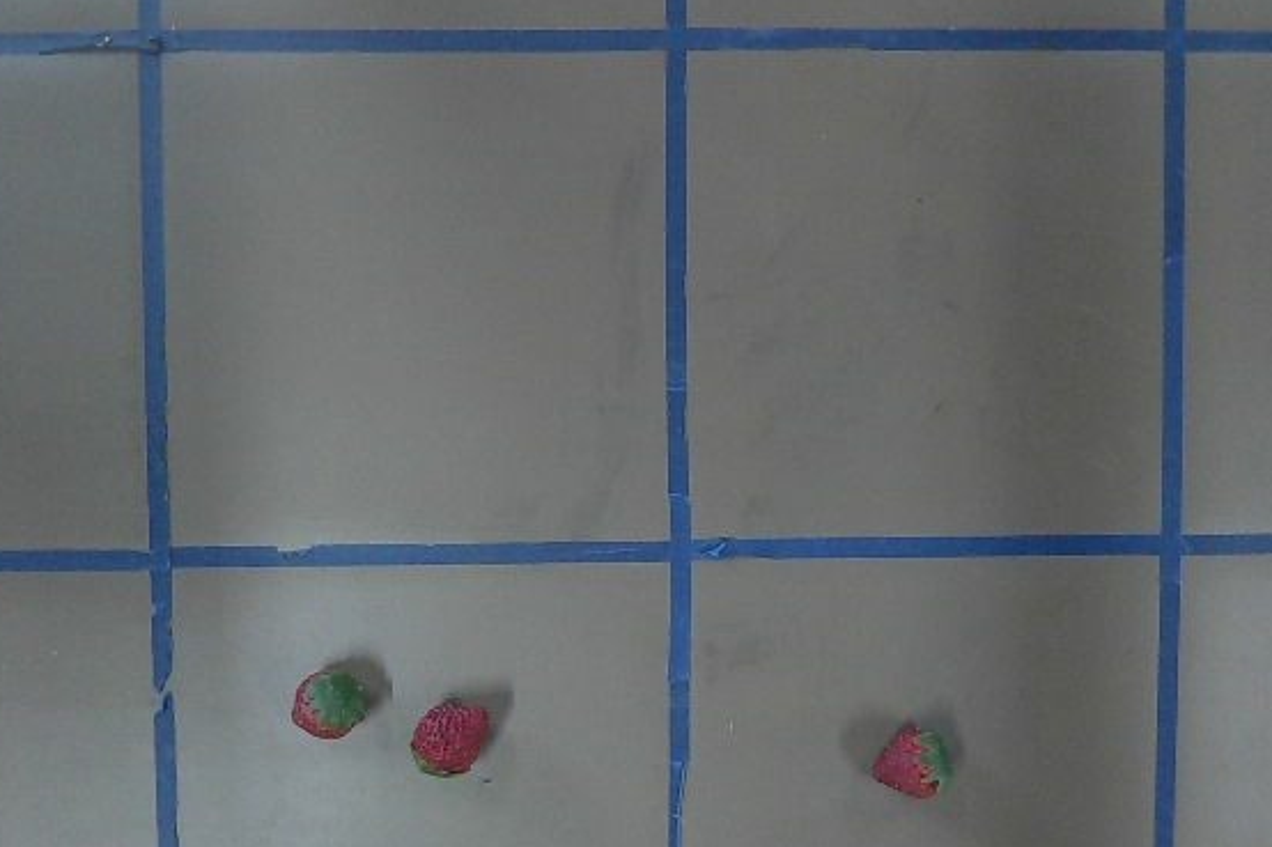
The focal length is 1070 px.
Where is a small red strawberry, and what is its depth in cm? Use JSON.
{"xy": [451, 733], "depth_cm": 48.2}
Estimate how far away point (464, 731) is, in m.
0.484
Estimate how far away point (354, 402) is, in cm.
49.8
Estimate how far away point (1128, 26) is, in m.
0.498
